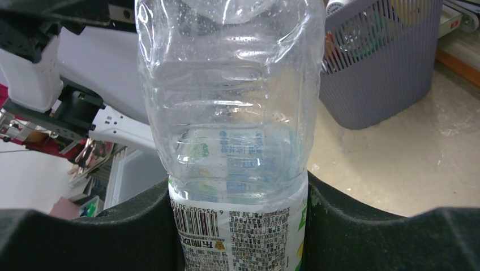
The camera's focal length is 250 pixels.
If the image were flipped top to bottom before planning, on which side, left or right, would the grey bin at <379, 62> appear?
right
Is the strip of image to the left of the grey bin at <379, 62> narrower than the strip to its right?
no
